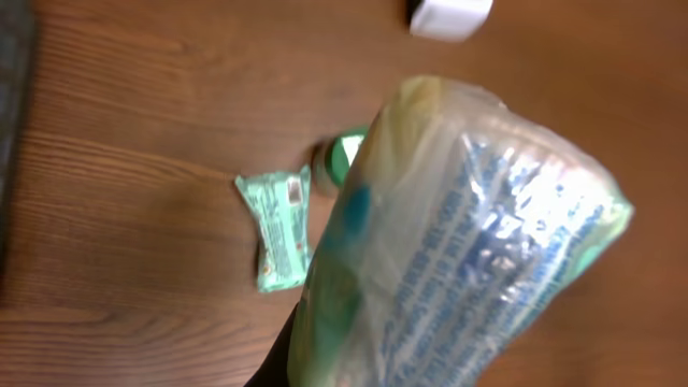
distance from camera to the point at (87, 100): 13.3 in
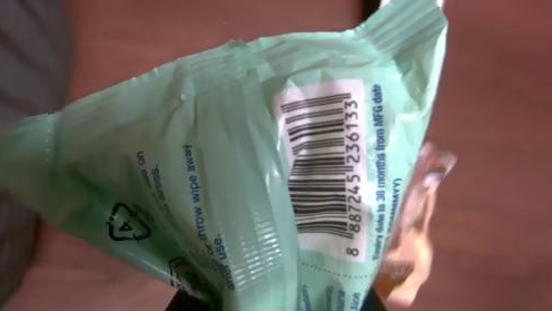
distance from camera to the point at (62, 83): 15.4 in
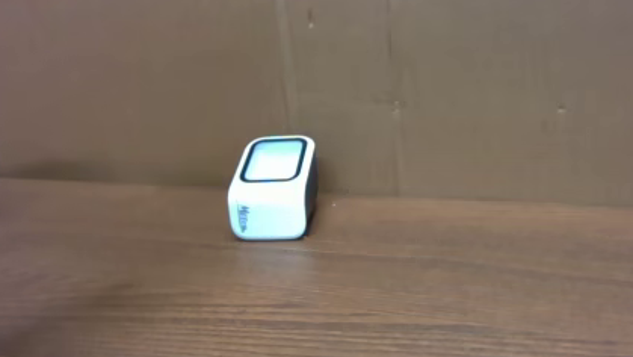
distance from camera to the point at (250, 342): 16.0 in
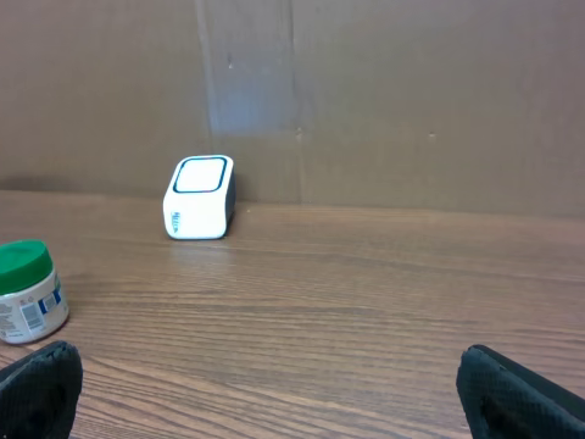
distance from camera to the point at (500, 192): 23.0 in
